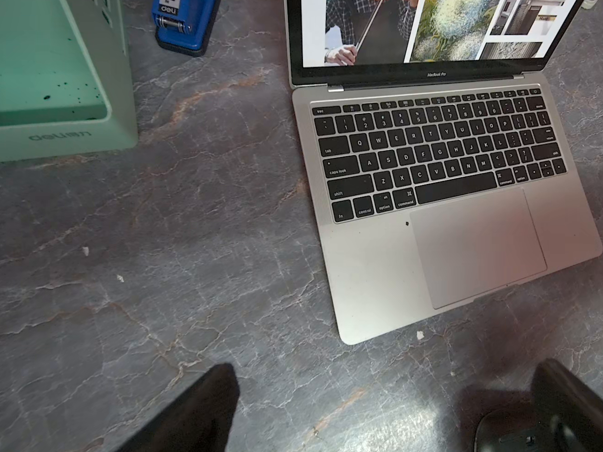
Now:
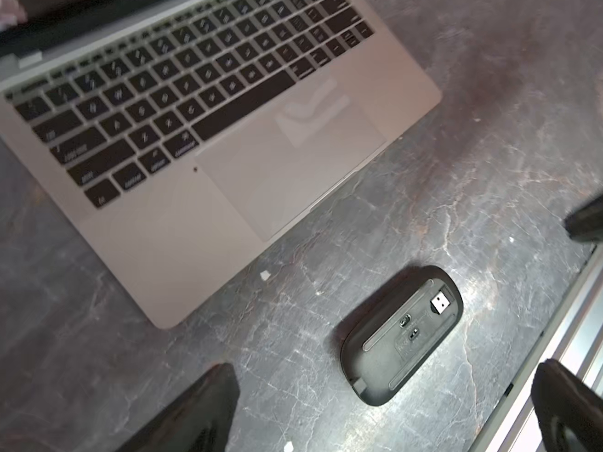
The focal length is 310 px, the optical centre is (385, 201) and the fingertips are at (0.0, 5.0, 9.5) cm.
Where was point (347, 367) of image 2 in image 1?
[475, 449]
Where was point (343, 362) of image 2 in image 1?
[459, 445]
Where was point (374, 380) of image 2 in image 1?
out of view
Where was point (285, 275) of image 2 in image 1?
[433, 343]
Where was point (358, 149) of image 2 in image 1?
[524, 265]
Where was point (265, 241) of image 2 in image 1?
[434, 309]
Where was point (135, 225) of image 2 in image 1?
[354, 248]
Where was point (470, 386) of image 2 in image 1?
out of view
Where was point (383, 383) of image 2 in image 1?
out of view
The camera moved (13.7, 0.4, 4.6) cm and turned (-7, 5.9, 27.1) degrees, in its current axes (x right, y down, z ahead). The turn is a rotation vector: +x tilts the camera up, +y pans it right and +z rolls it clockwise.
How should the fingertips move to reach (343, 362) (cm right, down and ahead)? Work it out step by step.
Match in image 1: (459, 445)
Lens distortion: small
Corrected for the turn = (459, 445) rotated by (7, -5.9, -27.1) degrees = (506, 338)
Parallax in x = 506 - 343 = 163 px
Pixels from centre = 506 - 385 = 121 px
Depth = (focal length * move right - pixels from centre * move ahead) / parallax = (310 * 13.7 - 121 * 4.6) / 163 = (4247 - 556.6) / 163 = 3690.4 / 163 = 22.6 cm
Right of the camera ~ -3.1 cm
Down from the camera ~ 11.0 cm
From the fingertips = (right, down, depth) - fingertips = (-3.1, 11.0, 22.6) - (0.0, 5.0, 9.5) = (-3.1, 6.0, 13.1) cm
Between the fingers? no
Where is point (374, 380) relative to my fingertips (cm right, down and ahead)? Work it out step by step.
Match in image 1: out of view, so can't triangulate
Depth by eye ~ 22.3 cm
Right of the camera ~ -0.8 cm
Down from the camera ~ 12.1 cm
From the fingertips = (right, down, depth) - fingertips = (-0.8, 12.1, 22.3) - (0.0, 5.0, 9.5) = (-0.8, 7.1, 12.8) cm
Between the fingers? no
